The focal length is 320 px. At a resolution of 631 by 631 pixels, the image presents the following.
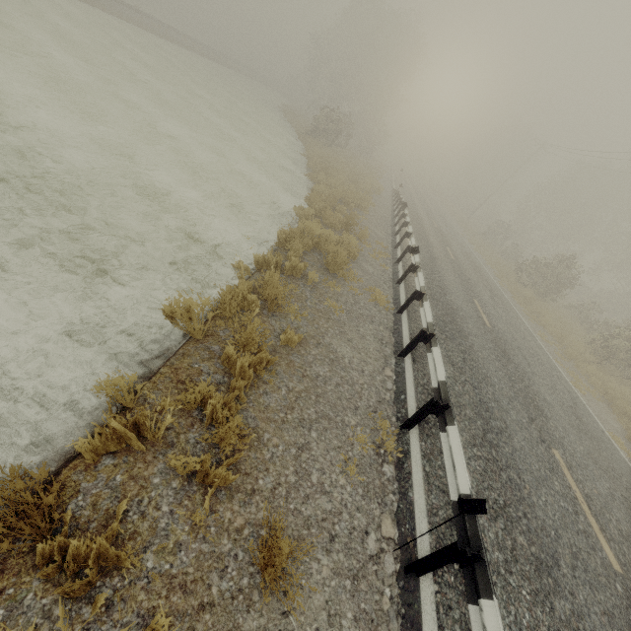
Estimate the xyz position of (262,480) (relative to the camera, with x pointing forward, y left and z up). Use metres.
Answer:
(3.52, 0.59, -1.84)

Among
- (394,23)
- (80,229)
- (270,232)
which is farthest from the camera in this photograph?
(394,23)

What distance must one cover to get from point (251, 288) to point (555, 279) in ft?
80.3

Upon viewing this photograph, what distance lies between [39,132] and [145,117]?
570 cm

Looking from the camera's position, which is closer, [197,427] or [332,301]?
[197,427]

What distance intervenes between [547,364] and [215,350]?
12161mm

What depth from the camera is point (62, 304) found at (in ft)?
14.9

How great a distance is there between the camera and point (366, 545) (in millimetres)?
3543

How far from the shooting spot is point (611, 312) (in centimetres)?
3253

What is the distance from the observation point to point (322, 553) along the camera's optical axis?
10.7 feet

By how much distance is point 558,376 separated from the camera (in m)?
11.1

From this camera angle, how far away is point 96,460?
119 inches

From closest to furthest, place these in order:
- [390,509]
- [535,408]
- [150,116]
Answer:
[390,509]
[535,408]
[150,116]

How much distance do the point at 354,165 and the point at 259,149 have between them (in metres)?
12.6

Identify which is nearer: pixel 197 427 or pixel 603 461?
pixel 197 427

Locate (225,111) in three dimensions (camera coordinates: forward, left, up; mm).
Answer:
(20984, 6000, 13541)

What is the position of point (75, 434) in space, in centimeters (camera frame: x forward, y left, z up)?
(324, 246, -122)

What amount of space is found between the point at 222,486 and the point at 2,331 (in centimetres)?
333

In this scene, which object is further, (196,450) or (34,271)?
(34,271)
